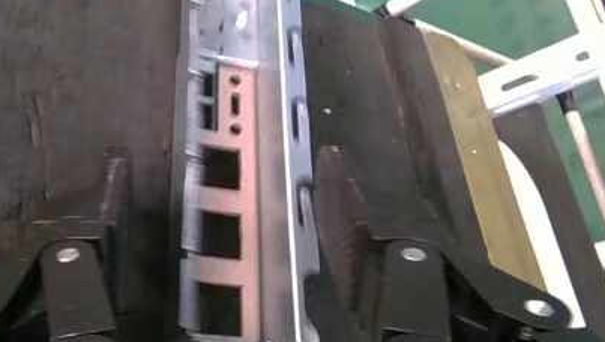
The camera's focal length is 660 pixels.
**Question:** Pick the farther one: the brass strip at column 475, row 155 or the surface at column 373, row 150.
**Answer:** The brass strip at column 475, row 155

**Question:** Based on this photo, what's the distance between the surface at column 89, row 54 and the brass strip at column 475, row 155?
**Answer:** 18.7 centimeters

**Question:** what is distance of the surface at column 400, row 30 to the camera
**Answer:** 30.5 centimeters

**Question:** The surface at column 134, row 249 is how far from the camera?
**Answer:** 16.8 centimeters

